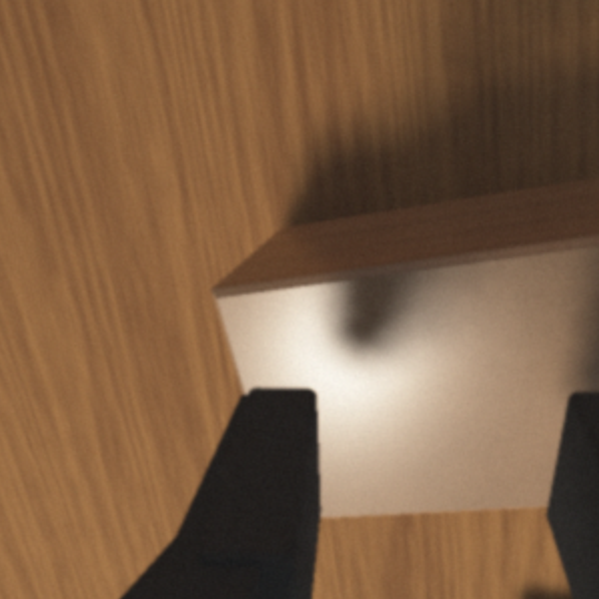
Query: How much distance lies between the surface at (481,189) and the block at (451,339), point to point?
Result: roughly 4.9 centimeters
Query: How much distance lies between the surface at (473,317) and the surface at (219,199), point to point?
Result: roughly 7.9 centimeters
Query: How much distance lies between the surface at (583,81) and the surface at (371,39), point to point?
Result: roughly 4.6 centimeters
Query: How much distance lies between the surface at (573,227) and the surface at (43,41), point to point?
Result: roughly 13.0 centimeters
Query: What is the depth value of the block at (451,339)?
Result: roughly 10.5 centimeters
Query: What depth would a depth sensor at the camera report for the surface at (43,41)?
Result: roughly 15.5 centimeters
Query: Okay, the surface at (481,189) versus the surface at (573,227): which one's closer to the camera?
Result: the surface at (573,227)
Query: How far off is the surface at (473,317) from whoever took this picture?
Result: roughly 10.3 centimeters
